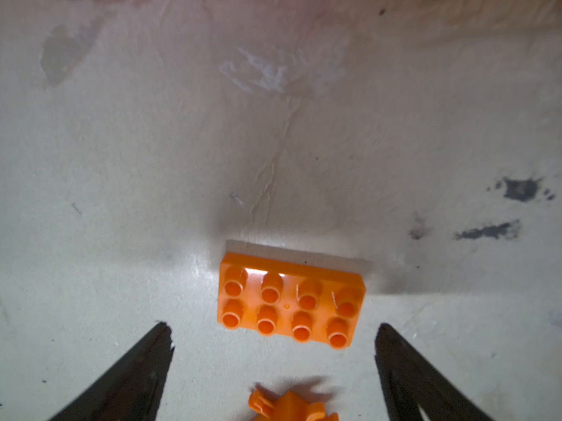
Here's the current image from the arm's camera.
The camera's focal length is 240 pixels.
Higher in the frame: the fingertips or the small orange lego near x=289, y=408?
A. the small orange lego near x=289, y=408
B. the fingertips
B
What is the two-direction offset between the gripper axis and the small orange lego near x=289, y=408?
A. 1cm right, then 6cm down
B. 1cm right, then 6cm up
A
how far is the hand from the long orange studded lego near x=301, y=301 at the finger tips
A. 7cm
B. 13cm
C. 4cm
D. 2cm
D
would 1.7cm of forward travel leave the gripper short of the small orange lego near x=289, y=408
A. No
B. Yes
A
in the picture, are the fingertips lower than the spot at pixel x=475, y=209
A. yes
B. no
A
